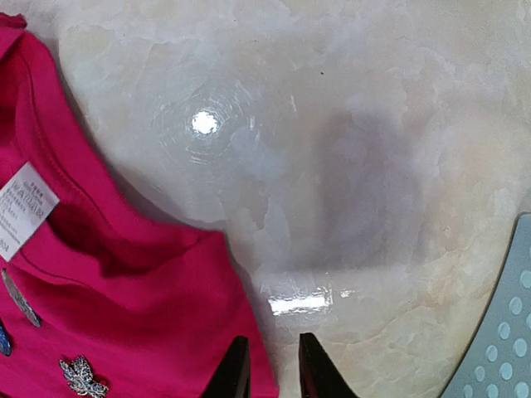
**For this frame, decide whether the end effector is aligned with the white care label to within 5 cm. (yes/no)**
No.

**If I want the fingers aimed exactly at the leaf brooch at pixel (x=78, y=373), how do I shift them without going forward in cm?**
Move 12.6 cm to the left and 7.4 cm down.

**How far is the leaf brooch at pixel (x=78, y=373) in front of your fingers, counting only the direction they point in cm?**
1.1 cm.

